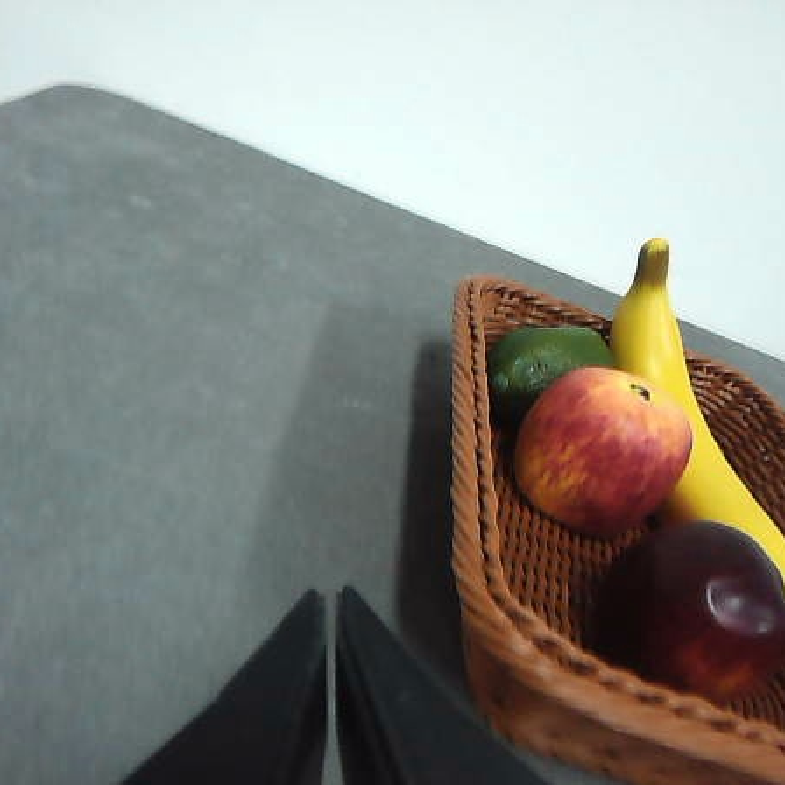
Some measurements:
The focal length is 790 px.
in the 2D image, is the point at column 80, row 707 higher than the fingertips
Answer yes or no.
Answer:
No
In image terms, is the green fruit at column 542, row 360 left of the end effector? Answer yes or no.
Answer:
No
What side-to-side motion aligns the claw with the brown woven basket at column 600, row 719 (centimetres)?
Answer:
Right 7.0 centimetres
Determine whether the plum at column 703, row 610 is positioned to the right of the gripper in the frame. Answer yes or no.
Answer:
Yes
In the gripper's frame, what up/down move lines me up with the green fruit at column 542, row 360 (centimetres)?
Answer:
Down 3.7 centimetres
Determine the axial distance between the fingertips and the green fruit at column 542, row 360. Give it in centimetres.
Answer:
27.1 centimetres
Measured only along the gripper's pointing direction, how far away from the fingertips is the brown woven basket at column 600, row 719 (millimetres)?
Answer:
66 millimetres
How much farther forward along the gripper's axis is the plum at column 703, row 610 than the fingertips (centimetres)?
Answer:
11.4 centimetres
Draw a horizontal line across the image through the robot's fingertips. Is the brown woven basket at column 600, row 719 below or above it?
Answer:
Below
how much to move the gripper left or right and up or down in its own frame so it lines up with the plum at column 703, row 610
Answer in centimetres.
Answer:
Right 11.8 centimetres and down 7.6 centimetres
